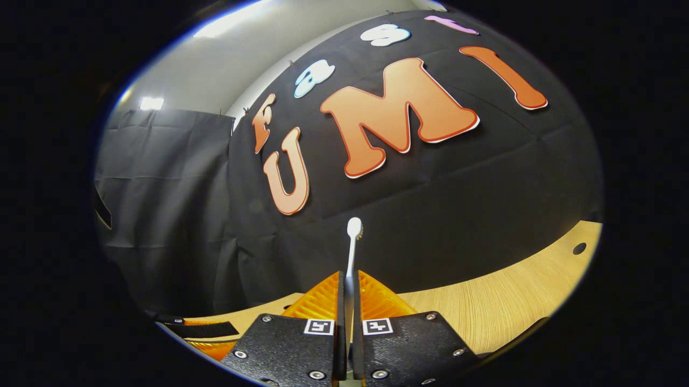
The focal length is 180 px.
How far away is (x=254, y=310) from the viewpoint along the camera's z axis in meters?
0.444

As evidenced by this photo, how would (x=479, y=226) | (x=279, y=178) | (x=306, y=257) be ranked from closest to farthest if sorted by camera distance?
(x=479, y=226)
(x=306, y=257)
(x=279, y=178)

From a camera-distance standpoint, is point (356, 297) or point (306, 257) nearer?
point (356, 297)

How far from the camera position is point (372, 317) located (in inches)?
2.85

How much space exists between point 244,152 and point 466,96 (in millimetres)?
1073

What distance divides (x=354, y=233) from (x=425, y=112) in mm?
350

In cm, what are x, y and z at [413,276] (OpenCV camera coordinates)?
(17.0, 22.3, 37.4)

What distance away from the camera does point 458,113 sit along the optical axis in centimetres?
27.7

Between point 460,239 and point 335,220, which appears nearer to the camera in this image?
point 460,239

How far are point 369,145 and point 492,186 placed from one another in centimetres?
31.5

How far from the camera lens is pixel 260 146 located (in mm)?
771

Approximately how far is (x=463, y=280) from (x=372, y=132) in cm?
47.9

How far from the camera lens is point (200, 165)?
769 millimetres

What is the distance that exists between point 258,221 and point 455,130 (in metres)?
0.865

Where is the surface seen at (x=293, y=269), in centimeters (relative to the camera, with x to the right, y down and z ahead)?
(-22.0, 33.0, 63.5)

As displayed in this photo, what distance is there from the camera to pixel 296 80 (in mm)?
608

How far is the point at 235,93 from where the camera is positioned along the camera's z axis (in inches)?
50.44

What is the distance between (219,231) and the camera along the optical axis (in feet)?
2.644

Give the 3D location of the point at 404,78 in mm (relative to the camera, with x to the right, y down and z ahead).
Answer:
(153, -358, 331)

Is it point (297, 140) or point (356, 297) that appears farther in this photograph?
point (297, 140)

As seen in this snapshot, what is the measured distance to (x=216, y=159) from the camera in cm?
86.5

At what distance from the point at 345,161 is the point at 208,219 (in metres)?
0.901

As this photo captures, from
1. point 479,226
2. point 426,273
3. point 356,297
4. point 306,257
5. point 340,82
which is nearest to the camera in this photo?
point 356,297
